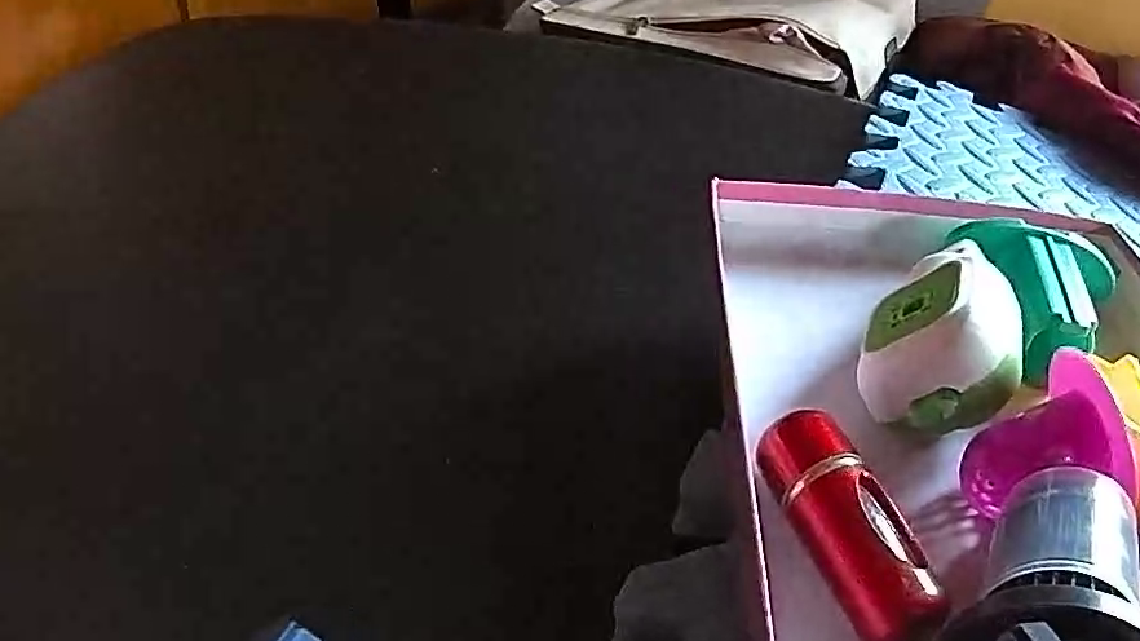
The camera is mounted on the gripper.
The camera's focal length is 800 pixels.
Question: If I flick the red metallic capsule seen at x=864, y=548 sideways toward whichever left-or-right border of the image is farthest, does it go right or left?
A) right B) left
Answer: B

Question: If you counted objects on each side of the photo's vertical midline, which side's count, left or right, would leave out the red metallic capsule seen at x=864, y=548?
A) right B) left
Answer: B

